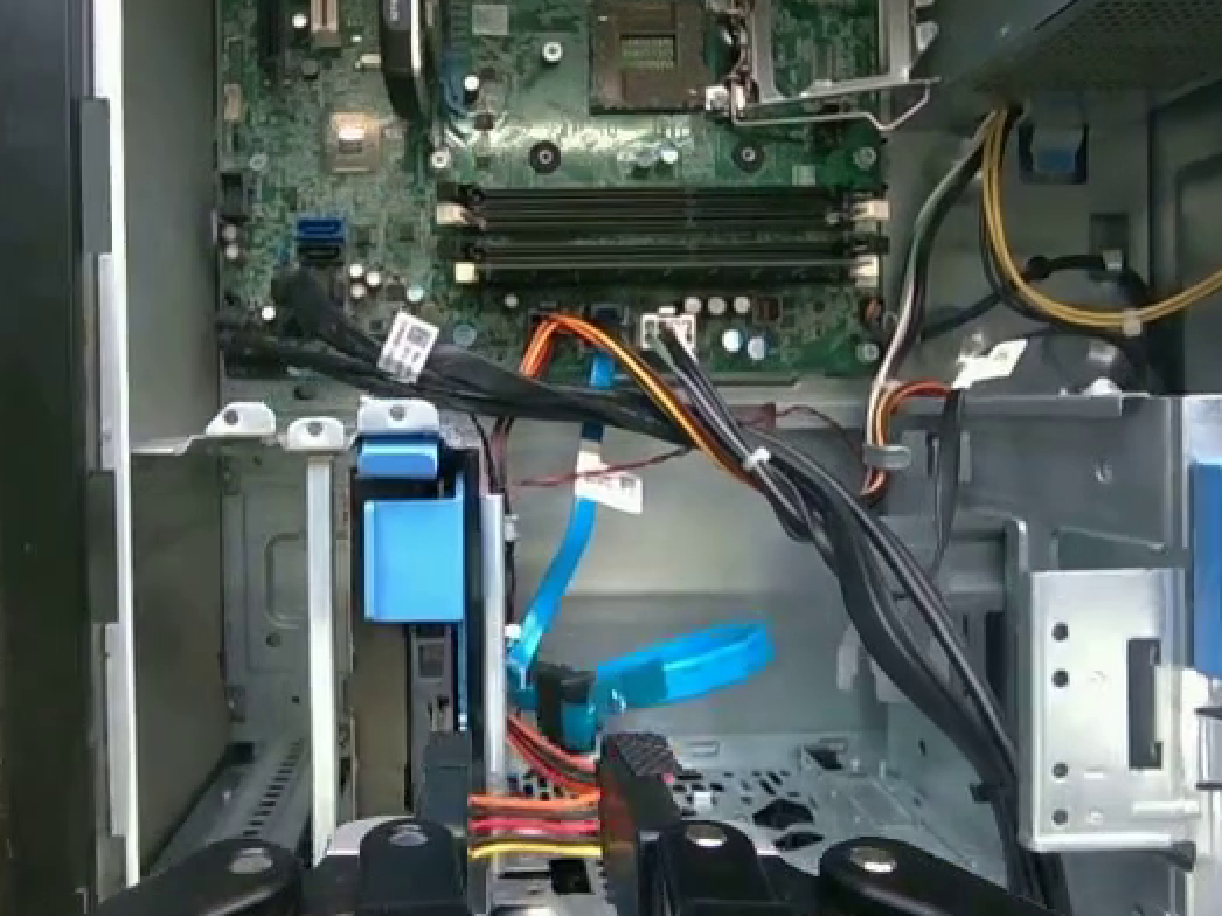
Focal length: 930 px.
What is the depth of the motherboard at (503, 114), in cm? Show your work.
Real size ≈ 22.8 cm
Edges: (220, 114), (858, 114)
Apparent size = 858 − 220 = 638 px
Depth = focal length × real size / apparent size = 930 × 22.8 / 638 = 33.2 cm
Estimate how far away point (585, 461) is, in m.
0.29
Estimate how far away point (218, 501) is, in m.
0.35
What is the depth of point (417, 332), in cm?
26.6
